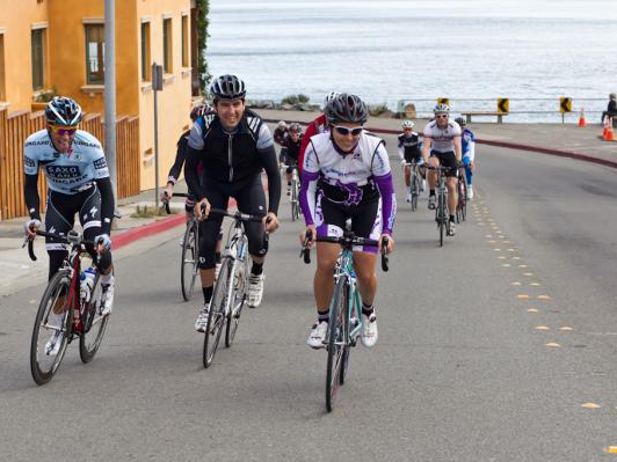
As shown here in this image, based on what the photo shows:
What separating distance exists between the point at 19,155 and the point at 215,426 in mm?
15112

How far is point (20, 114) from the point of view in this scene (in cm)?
2214

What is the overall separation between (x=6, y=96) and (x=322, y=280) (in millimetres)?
19332

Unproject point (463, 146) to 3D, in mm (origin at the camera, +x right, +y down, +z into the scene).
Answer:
(2726, -1491, 22752)

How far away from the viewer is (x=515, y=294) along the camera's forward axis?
1358cm

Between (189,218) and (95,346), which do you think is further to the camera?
(189,218)

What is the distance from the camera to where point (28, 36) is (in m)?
28.6

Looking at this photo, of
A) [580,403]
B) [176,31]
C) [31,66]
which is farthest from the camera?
[176,31]

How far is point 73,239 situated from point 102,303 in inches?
34.9

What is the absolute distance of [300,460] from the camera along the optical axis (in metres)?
6.98

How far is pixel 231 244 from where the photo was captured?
393 inches

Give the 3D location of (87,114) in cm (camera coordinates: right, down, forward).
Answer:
(-504, -267, 2942)

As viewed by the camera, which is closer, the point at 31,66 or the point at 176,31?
the point at 31,66

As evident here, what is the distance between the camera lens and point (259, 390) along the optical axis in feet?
28.5

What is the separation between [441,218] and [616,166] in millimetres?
24155

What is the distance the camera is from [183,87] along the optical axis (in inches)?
1549

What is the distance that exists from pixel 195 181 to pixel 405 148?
50.4ft

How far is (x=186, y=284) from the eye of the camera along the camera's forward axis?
42.0ft

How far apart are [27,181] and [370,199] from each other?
8.04ft

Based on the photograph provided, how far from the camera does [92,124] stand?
2675 centimetres

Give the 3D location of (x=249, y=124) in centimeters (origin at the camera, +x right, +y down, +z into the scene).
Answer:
(-45, -82, 992)

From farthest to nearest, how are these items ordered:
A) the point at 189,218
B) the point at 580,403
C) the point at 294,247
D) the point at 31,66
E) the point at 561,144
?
the point at 561,144
the point at 31,66
the point at 294,247
the point at 189,218
the point at 580,403

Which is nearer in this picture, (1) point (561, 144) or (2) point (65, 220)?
(2) point (65, 220)
